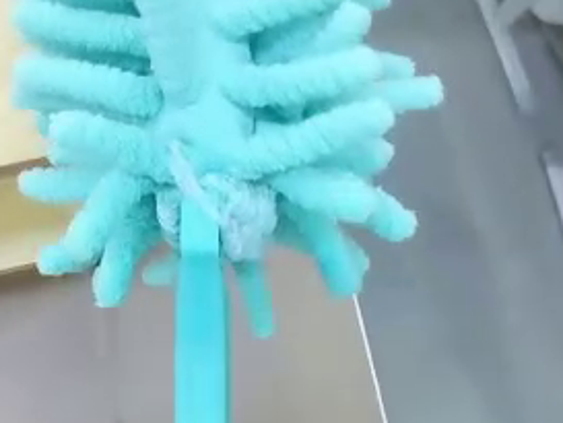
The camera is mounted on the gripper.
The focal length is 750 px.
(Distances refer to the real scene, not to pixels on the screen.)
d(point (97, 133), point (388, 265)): 152.6 centimetres
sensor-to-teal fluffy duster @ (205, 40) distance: 11.6 centimetres
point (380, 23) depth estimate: 174.3 centimetres
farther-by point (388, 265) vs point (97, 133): 149.7 centimetres
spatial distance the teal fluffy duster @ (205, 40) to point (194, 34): 0.2 centimetres
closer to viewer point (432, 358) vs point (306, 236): point (306, 236)
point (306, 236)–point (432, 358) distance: 151.9 centimetres
